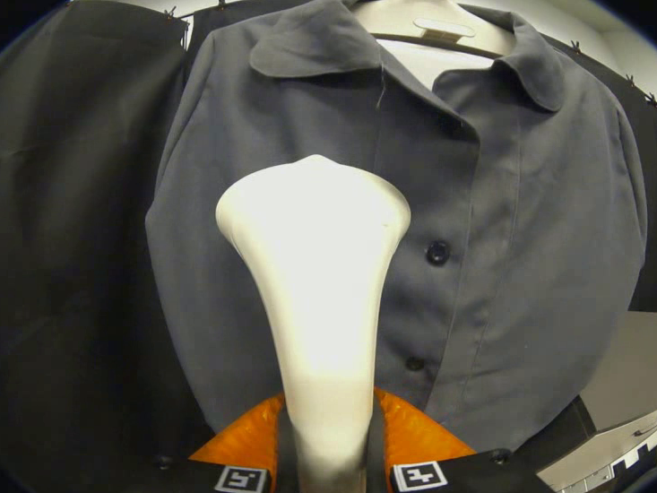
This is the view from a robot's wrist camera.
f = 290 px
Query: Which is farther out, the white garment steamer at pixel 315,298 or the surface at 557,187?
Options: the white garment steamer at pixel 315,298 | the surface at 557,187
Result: the surface at 557,187
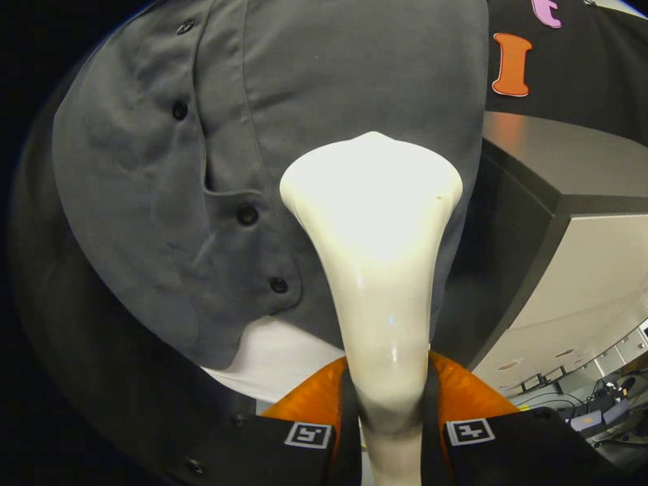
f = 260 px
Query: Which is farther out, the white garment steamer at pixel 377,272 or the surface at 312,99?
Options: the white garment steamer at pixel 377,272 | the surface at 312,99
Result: the surface at 312,99
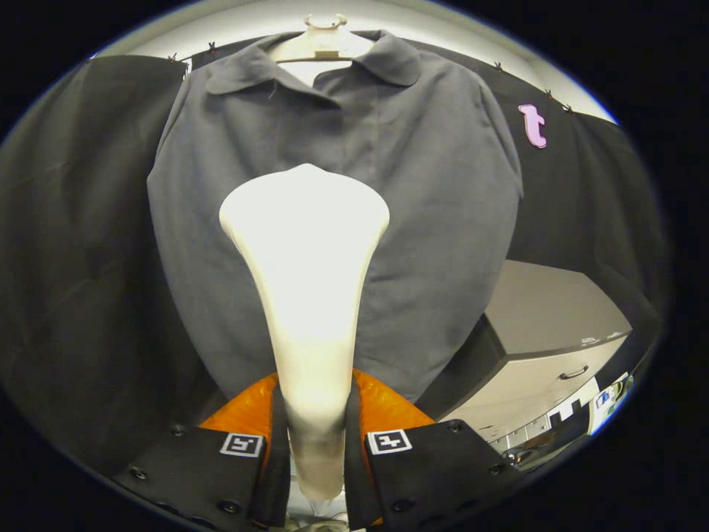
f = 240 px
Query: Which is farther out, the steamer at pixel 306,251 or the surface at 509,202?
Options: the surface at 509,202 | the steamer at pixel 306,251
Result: the surface at 509,202
